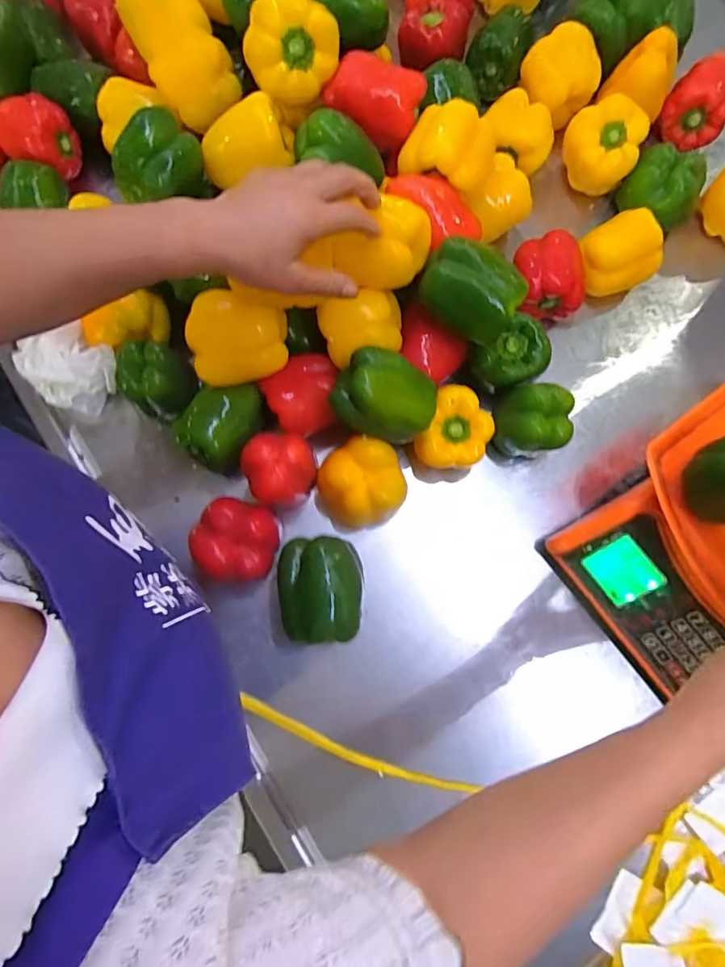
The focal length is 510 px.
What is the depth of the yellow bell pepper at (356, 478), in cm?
51.9
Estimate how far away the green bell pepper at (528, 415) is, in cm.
53.6
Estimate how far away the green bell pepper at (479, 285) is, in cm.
48.9
